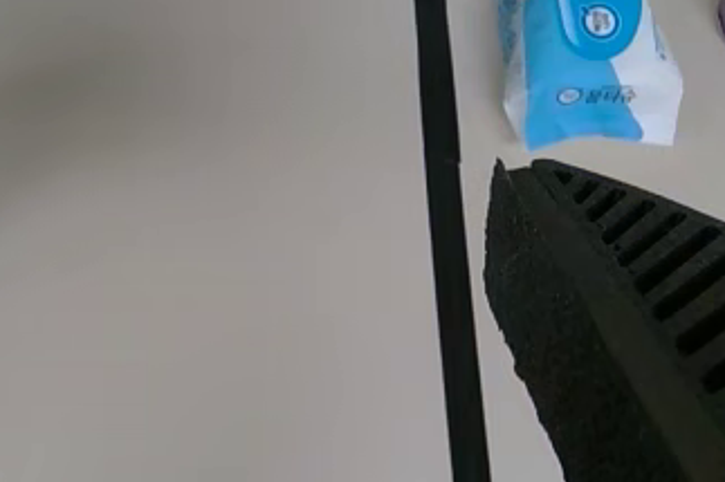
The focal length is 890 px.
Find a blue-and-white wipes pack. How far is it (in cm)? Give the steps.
Location: (593, 70)
Edges: (499, 33), (648, 12)
Size in pixels = √((648 - 499)² + (33 - 12)²) = 150 px
Physical size ≈ 7.5 cm
Distance = focal length · physical size / size in pixels = 890 · 7.5 / 150 = 44.5 cm
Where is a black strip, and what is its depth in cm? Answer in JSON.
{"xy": [434, 36], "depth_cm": 50.2}
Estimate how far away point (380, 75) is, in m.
0.49
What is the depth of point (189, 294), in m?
0.44
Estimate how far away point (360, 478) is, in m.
0.40
